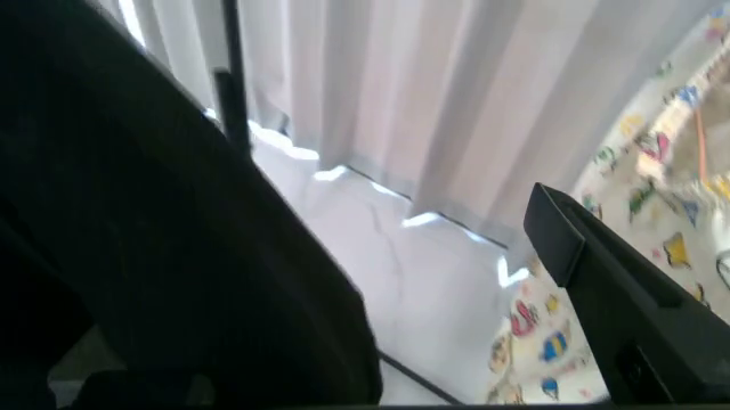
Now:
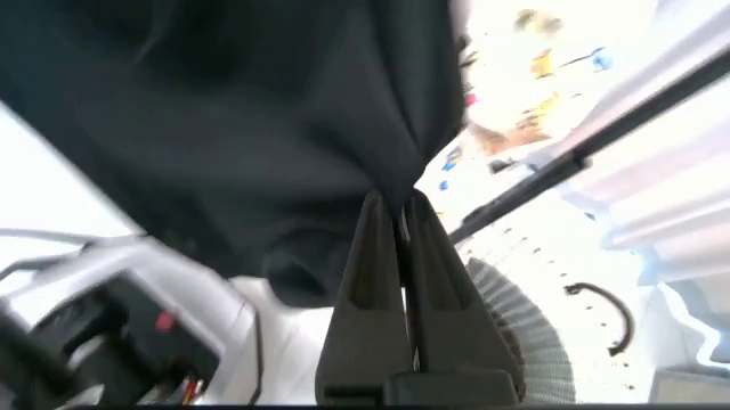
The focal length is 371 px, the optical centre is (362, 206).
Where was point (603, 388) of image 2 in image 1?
out of view
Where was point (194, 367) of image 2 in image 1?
out of view
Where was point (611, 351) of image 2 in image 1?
out of view
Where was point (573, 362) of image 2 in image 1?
out of view
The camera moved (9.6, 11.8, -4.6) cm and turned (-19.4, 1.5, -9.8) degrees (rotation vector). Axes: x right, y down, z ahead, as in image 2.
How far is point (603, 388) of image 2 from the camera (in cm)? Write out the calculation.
In image 1: out of view, so can't triangulate
Estimated depth ≈ 77.3 cm
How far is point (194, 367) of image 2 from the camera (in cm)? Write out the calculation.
In image 1: out of view, so can't triangulate
Estimated depth ≈ 70.9 cm
